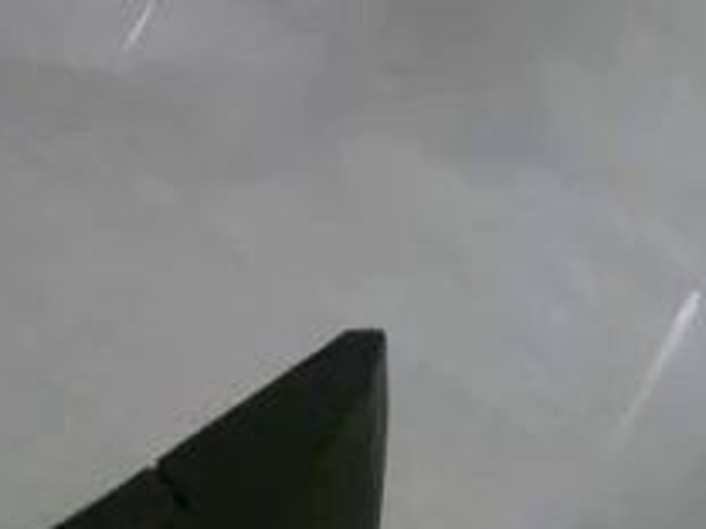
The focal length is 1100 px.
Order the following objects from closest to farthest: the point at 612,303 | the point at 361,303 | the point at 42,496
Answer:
the point at 612,303, the point at 361,303, the point at 42,496

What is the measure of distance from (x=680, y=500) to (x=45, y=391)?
228 mm

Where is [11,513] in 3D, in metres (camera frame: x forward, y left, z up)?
(0.409, 0.119, -0.087)

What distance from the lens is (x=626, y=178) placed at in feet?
1.15

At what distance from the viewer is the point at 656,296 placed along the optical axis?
340 mm

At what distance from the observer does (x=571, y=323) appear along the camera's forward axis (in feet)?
1.14

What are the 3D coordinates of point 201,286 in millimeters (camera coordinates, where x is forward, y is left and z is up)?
(400, 52, -7)

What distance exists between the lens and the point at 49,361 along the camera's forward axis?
417 millimetres

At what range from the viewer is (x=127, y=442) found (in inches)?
15.69

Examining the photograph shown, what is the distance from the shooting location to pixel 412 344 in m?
0.37

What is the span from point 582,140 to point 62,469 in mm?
216

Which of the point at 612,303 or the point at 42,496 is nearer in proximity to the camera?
the point at 612,303

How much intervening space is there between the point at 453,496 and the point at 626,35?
0.534 ft

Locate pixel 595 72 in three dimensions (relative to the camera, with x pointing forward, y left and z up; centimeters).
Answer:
(36.1, -8.3, 6.5)

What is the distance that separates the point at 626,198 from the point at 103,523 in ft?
0.99

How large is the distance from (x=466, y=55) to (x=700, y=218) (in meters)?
0.10

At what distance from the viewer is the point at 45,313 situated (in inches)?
16.58

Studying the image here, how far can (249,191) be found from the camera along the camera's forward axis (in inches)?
15.77

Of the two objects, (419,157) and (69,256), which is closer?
(419,157)

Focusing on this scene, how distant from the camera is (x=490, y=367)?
0.36 metres

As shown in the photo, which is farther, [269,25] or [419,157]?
[269,25]

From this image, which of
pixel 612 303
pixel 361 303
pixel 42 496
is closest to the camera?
pixel 612 303

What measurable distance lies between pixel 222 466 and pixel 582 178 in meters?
0.29
